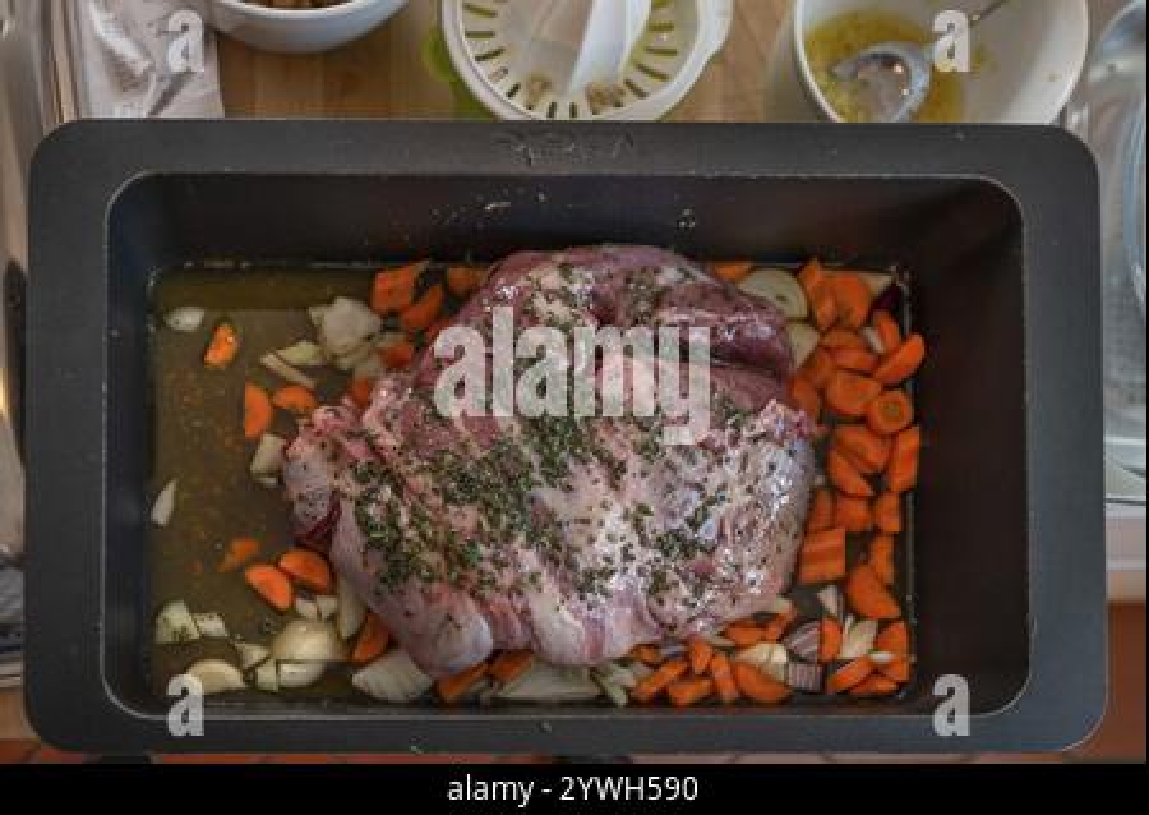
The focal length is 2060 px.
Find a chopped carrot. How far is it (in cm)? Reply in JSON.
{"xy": [818, 295], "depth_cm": 99.3}
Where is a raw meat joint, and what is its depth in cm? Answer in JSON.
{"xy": [565, 484], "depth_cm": 91.9}
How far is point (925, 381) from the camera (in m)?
0.994
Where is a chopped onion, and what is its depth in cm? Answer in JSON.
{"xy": [550, 685], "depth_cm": 96.6}
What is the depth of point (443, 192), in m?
0.926
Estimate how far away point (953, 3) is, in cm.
98.7
